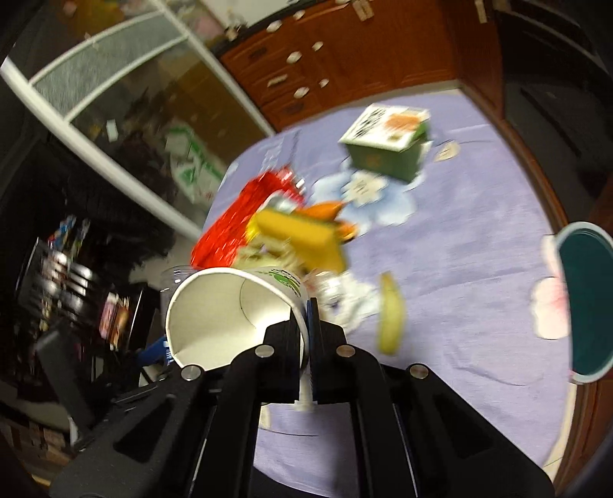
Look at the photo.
<question>Measure the straight-line distance from the spot at pixel (467, 233) to the spot at pixel (473, 303). (Unit: centimetres) No need to be exact.</question>
<answer>The estimated distance from the spot at pixel (473, 303) to the spot at pixel (467, 233) is 8 cm.</answer>
<question>Find the distance between the spot at pixel (248, 381) and the camera. (Unit: centimetres) No need to be exact.</question>
<answer>The spot at pixel (248, 381) appears at a camera distance of 6 cm.</answer>
<question>what is distance of the spot at pixel (312, 275) to the camera
(Unit: centimetres) No need to be exact.</question>
<answer>The estimated depth of the spot at pixel (312, 275) from the camera is 25 cm.</answer>
<question>How far is the spot at pixel (438, 153) from where the picture was taken in centimetres? No need to be exact.</question>
<answer>Relative to the camera, the spot at pixel (438, 153) sits at a depth of 28 cm.</answer>
<question>Distance of the spot at pixel (397, 204) from the lens in centimetres? No need to be exact.</question>
<answer>The camera is separated from the spot at pixel (397, 204) by 28 cm.</answer>
<question>How far away does the spot at pixel (412, 345) sit from the point where this was shot in centimetres? No need to be exact.</question>
<answer>From where the picture was taken, the spot at pixel (412, 345) is about 20 cm away.</answer>
